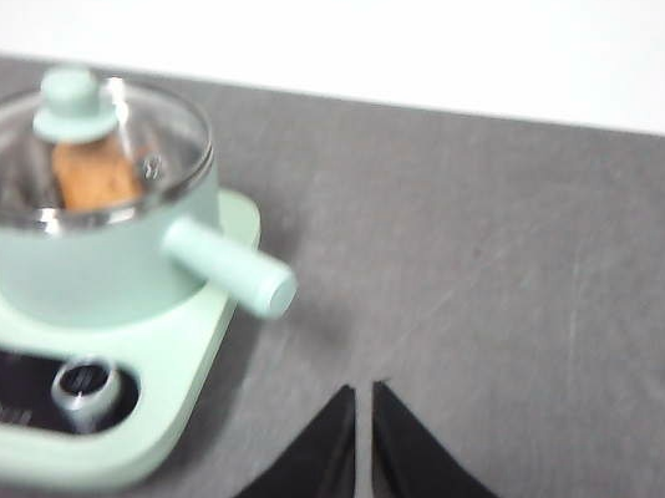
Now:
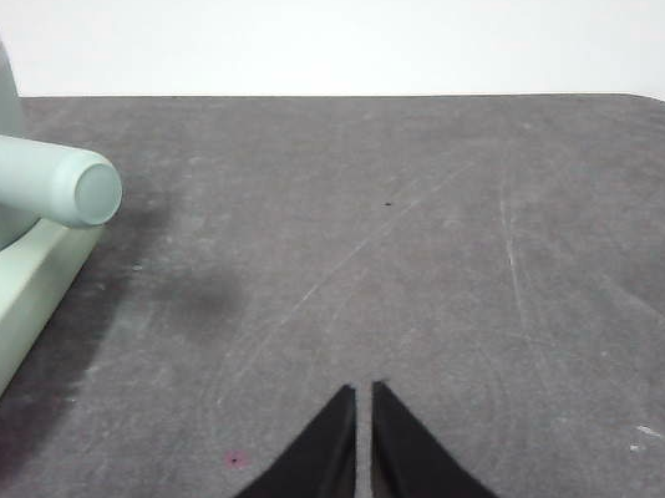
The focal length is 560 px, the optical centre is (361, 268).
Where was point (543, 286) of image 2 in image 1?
[592, 365]
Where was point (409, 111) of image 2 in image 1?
[510, 138]
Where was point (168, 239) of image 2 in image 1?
[298, 264]
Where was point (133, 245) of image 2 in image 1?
hidden
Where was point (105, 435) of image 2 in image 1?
[257, 439]
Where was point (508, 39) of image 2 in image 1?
[620, 79]
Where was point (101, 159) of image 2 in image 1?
[288, 277]
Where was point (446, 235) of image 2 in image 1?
[521, 296]
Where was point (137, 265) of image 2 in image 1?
hidden
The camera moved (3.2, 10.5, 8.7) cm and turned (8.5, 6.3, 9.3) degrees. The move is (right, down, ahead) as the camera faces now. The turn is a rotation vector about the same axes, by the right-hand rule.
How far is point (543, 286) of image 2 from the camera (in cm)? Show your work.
Same point in image 1: (592, 365)
Lens distortion: small
Without the rotation = (592, 365) rotated by (-8.5, -6.3, -9.3) degrees = (548, 413)
Disparity in y = 413 - 286 = 127 px
Pixels from centre = 413 - 268 = 145 px
Depth = (focal length * move down - pixels from centre * move ahead) / disparity = (560 * 10.5 - 145 * 8.7) / 127 = (5880 - 1261.5) / 127 = 4618.5 / 127 = 36.4 cm
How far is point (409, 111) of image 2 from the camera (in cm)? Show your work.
Same point in image 1: (510, 138)
Lens distortion: small
Without the rotation = (510, 138) rotated by (-8.5, -6.3, -9.3) degrees = (428, 208)
Disparity in y = 208 - 111 = 97 px
Pixels from centre = 208 - 268 = -60 px
Depth = (focal length * move down - pixels from centre * move ahead) / disparity = (560 * 10.5 - (-60) * 8.7) / 97 = (5880 - (-522)) / 97 = 6402 / 97 = 66.0 cm
